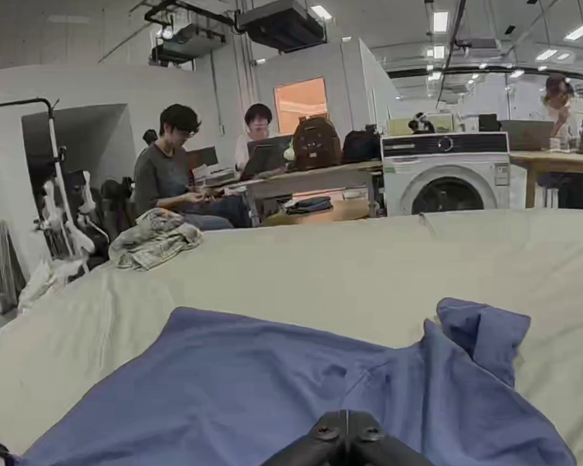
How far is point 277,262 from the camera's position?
0.756m

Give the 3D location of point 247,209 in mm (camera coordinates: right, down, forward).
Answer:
(-282, -153, 1999)

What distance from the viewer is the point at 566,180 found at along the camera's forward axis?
148.5 centimetres

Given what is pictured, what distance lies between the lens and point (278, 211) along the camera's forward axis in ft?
7.133

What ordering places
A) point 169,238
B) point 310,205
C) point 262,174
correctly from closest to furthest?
point 169,238 < point 262,174 < point 310,205

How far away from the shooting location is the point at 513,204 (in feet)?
3.945

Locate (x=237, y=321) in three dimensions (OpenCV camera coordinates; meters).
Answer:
(-0.089, 0.137, 0.473)

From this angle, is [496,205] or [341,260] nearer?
[341,260]

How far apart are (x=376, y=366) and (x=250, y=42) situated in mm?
6779

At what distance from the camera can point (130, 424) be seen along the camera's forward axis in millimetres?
283

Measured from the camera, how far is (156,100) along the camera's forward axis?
16.285ft

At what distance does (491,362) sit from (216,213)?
1.798 metres

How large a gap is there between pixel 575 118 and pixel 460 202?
1.415 m

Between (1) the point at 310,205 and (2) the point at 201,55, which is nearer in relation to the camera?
(1) the point at 310,205

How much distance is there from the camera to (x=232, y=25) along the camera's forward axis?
195.33 inches

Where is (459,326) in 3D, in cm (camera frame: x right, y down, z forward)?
(18.6, 10.2, 29.8)

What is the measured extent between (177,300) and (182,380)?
310 mm

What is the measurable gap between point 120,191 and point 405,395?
5.104 metres

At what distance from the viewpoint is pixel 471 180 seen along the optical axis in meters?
1.213

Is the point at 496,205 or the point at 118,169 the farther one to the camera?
the point at 118,169

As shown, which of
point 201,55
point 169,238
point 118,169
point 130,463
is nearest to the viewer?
point 130,463

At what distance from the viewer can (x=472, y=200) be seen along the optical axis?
1.253 meters

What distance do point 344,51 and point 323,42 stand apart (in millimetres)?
494
